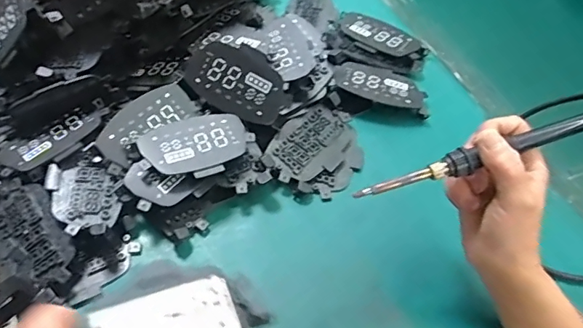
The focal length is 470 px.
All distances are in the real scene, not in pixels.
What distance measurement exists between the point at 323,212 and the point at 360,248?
5.2 centimetres

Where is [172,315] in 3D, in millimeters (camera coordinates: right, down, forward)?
(-75, 95, 293)

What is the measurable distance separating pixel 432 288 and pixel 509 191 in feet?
0.42

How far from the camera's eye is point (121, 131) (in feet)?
1.47

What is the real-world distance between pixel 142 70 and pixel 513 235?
39.7cm

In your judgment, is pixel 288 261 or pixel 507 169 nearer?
pixel 507 169

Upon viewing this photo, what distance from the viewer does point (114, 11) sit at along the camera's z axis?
1.642ft

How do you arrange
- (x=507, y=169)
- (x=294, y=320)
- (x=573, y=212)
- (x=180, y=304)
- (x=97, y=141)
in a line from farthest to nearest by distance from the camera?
(x=573, y=212) → (x=97, y=141) → (x=294, y=320) → (x=507, y=169) → (x=180, y=304)

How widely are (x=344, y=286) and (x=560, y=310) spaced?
0.16 m

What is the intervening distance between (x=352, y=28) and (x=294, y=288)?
358 mm

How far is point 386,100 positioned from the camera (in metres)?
0.54

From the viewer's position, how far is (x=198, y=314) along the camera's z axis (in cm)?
29.7

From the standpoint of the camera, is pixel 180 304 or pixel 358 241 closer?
pixel 180 304

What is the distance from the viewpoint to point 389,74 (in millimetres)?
571

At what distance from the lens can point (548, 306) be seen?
35.9cm

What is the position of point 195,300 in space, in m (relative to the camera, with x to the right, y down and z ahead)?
(-0.062, 0.088, 0.300)

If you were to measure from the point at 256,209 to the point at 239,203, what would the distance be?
0.02 metres

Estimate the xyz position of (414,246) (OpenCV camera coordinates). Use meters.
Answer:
(0.112, 0.075, 0.443)

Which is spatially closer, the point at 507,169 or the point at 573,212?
the point at 507,169

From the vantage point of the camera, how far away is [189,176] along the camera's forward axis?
435 mm

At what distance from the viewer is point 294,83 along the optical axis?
508 mm

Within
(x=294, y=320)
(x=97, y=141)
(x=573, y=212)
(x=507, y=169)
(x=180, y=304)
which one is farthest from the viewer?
(x=573, y=212)

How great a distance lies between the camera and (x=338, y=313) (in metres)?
0.40
